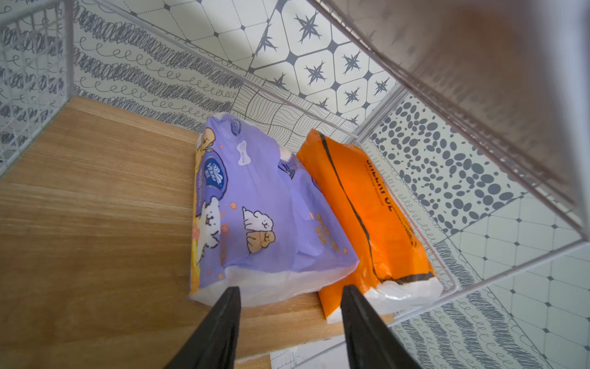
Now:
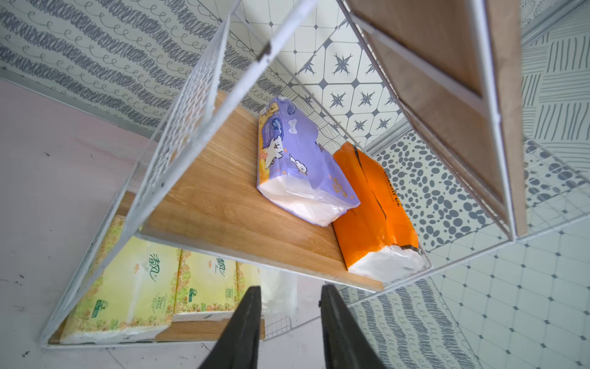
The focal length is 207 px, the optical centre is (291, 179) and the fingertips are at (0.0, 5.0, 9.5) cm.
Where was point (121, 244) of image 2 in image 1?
out of view
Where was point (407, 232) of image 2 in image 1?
[407, 253]
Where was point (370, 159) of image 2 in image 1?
[342, 145]
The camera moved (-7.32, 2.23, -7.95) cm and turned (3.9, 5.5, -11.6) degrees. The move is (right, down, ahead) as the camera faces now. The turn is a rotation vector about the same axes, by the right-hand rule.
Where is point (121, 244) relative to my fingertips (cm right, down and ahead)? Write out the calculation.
Same point in image 1: out of view, so can't triangulate
Estimated depth ≈ 11.2 cm
Right of the camera ≈ -9.2 cm
Down from the camera ≈ 3.3 cm
Offset = (right, down, depth) − fingertips = (-9.2, 3.3, 11.2) − (0.0, 5.0, 9.5) = (-9.2, -1.7, 1.7) cm
Between the fingers? no
